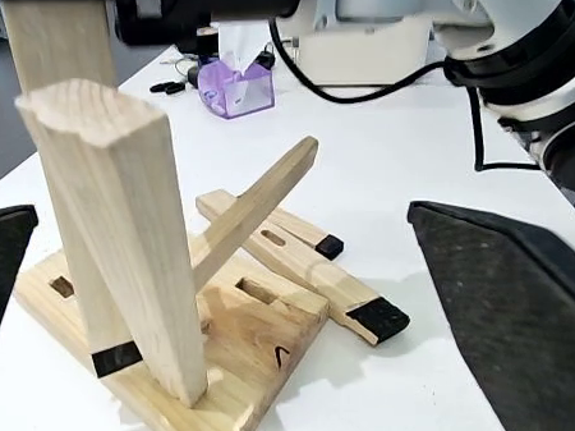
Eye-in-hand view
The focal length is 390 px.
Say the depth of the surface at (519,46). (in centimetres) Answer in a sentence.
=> The surface at (519,46) has a depth from the camera of 20.6 centimetres.
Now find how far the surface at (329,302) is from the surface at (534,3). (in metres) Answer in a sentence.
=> Between the surface at (534,3) and the surface at (329,302), the distance is 0.228 metres.
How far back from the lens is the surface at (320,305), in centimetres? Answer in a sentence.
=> The surface at (320,305) has a depth from the camera of 31.1 centimetres.
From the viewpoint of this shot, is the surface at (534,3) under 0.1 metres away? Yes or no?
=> No
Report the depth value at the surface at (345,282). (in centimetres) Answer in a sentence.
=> The distance from the camera to the surface at (345,282) is 33.5 centimetres.
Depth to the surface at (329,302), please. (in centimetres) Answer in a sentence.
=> From where the picture was taken, the surface at (329,302) is about 32.0 centimetres away.
